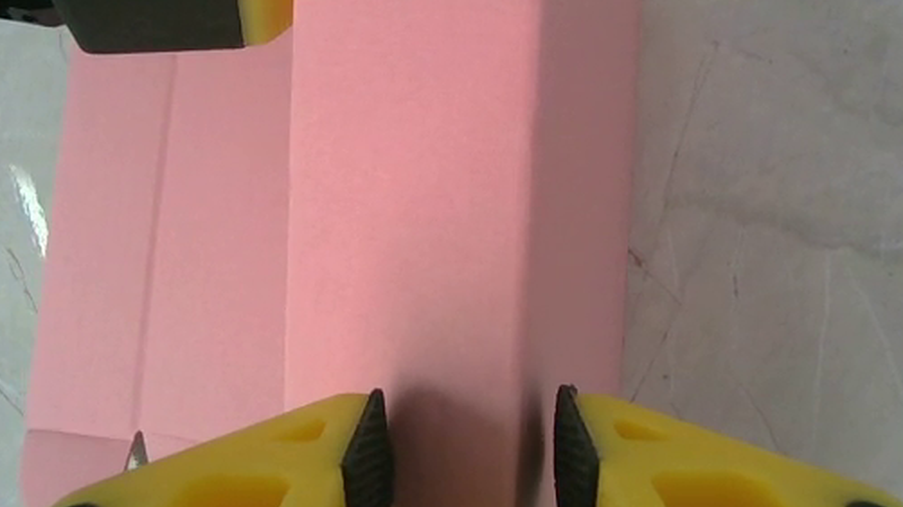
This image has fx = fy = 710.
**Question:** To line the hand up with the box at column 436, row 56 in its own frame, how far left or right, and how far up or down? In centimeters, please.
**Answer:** Move 0.5 cm to the left and 4.4 cm up.

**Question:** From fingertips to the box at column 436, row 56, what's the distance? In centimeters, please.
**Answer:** Around 5.0 cm, I'd say.

